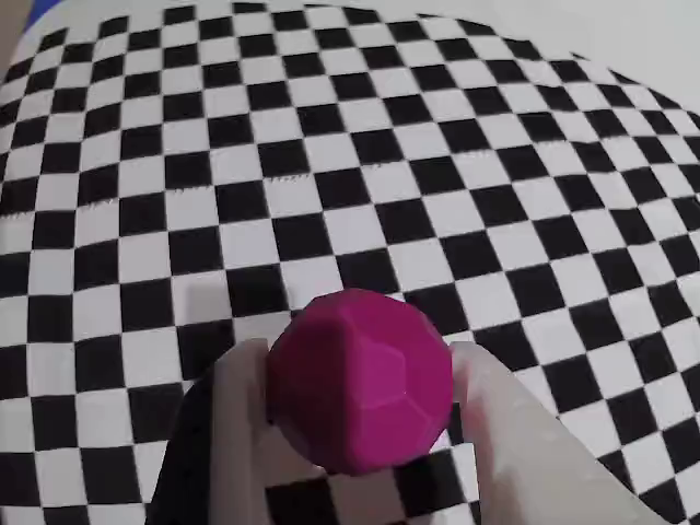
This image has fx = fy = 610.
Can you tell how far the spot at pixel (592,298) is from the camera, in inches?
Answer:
9 inches.
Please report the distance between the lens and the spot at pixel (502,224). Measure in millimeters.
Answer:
238 millimeters.
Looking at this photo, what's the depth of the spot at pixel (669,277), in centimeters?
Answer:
24 centimeters.
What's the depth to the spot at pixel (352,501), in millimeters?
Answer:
172 millimeters.
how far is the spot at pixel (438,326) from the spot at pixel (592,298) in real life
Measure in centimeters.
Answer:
6 centimeters.
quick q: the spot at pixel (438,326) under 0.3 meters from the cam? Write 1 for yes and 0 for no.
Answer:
1
